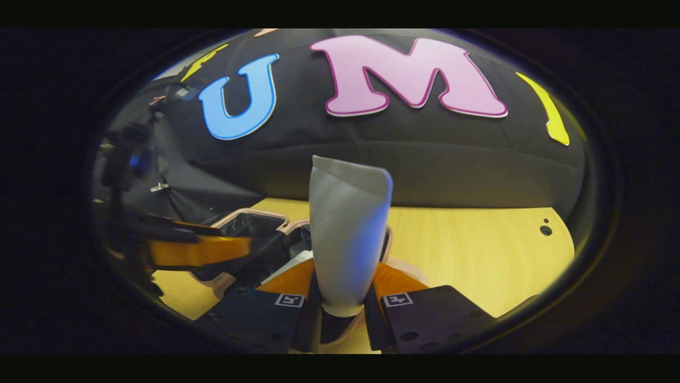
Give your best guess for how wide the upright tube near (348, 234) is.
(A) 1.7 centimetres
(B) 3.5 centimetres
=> (B)
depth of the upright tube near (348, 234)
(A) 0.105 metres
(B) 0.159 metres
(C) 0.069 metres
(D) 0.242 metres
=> (C)
